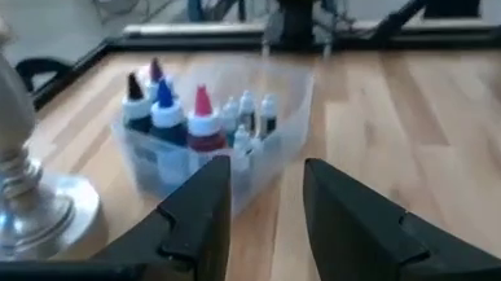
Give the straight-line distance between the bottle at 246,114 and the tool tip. roughly 38.7 cm
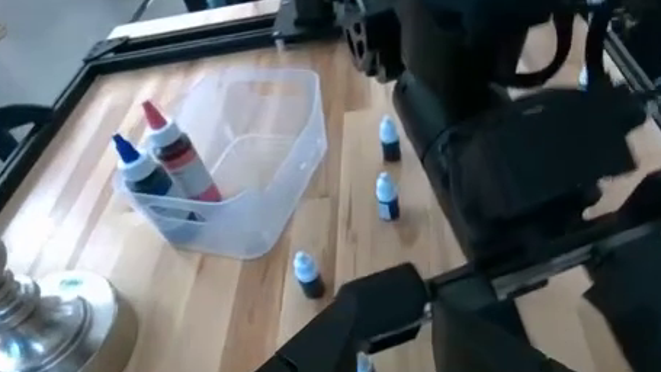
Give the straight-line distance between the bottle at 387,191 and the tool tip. roughly 31.8 cm
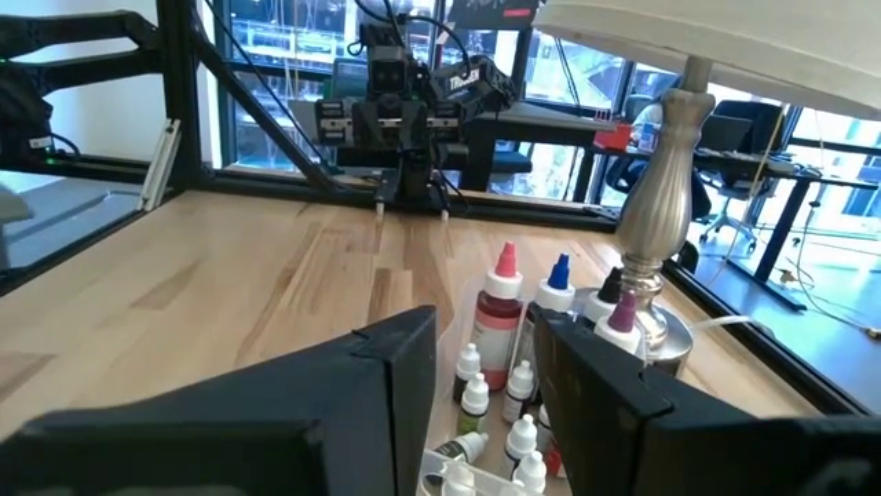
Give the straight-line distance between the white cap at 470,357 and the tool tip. roughly 20.3 cm
